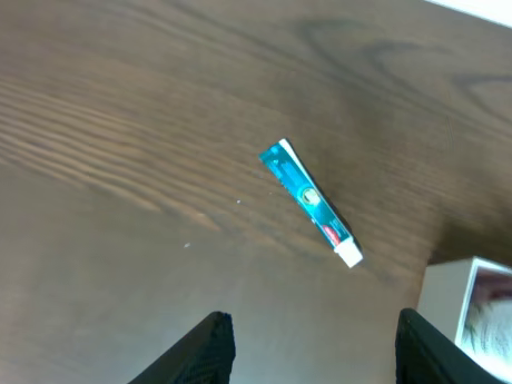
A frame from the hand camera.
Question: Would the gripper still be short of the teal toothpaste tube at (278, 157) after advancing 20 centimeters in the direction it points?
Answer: yes

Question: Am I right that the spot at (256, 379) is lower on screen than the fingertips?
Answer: yes

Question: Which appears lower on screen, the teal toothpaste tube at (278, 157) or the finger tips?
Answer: the finger tips

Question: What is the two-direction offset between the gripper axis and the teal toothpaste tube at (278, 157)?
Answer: left 1.1 inches, then down 1.9 inches

